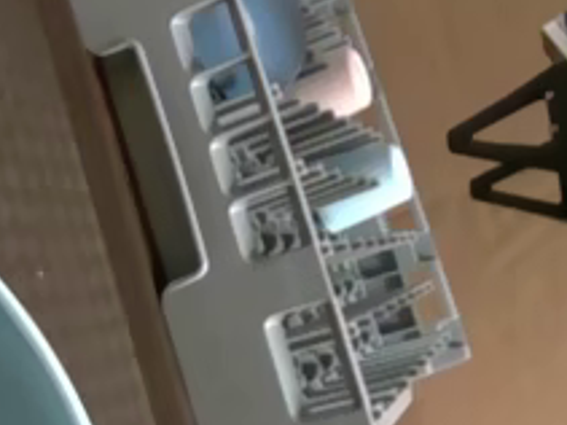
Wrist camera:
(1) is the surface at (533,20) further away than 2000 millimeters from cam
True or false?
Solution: false
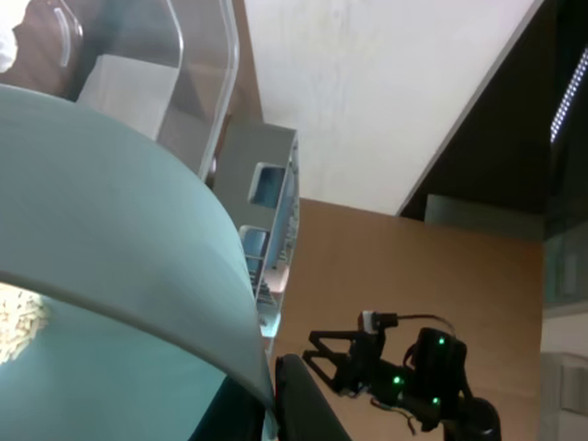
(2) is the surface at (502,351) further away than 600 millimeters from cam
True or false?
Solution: true
